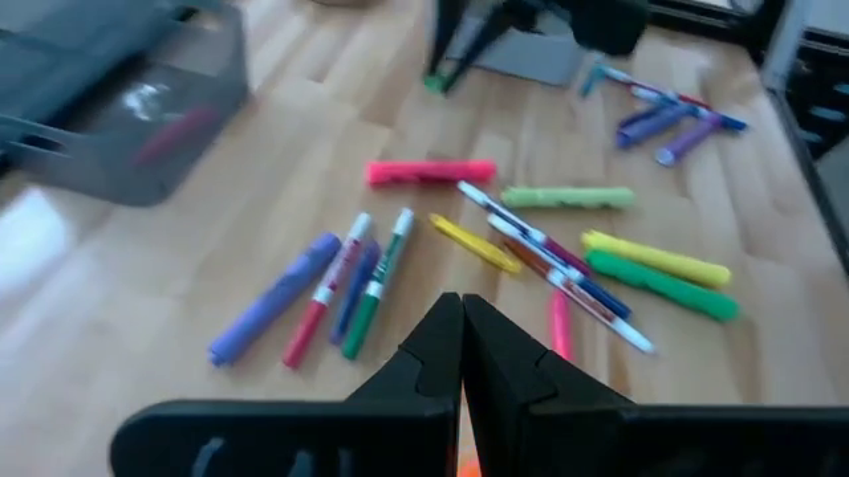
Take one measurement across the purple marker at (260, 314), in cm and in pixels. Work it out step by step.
Physical span ≈ 12.1 cm
Opposite edges: (212, 363), (337, 237)
Apparent span = √((337 − 212)² + (363 − 237)²) = 177 px
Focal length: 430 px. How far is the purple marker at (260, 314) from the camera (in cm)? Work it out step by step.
Depth = focal length × physical span ÷ apparent span = 430 × 12.1 ÷ 177 = 29.4 cm
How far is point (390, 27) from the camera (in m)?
0.549
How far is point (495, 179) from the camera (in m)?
0.412
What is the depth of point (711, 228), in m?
0.407
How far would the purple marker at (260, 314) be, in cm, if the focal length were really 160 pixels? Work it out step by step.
Depth = focal length × physical span ÷ apparent span = 160 × 12.1 ÷ 177 = 10.9 cm
